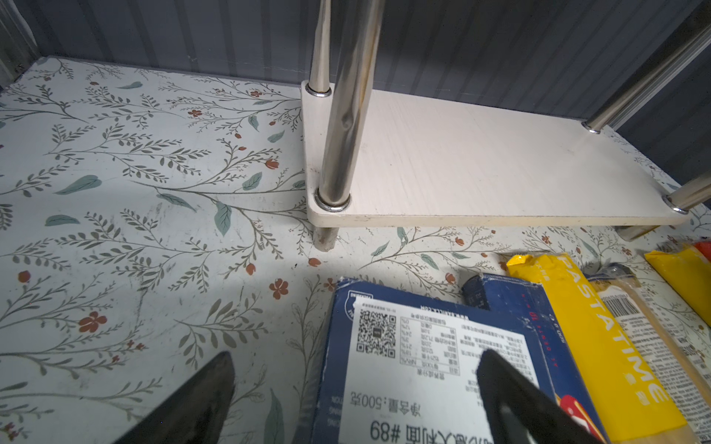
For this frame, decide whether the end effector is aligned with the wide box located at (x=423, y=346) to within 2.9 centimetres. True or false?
False.
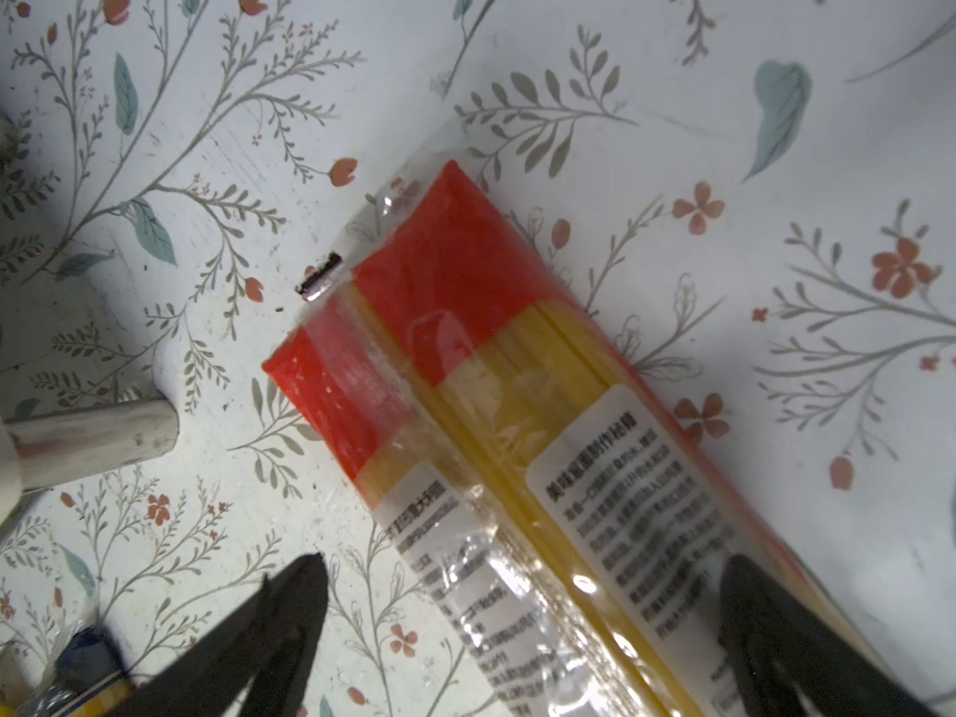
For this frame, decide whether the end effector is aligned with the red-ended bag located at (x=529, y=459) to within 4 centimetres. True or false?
True.
